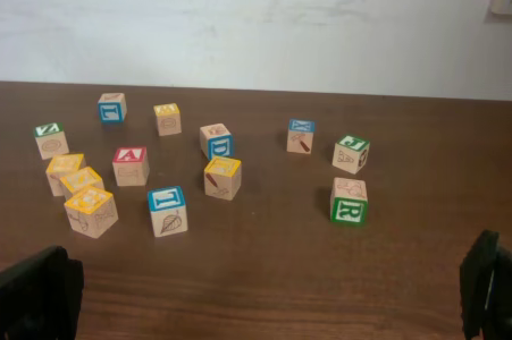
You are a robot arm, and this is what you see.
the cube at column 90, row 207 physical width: 47 mm
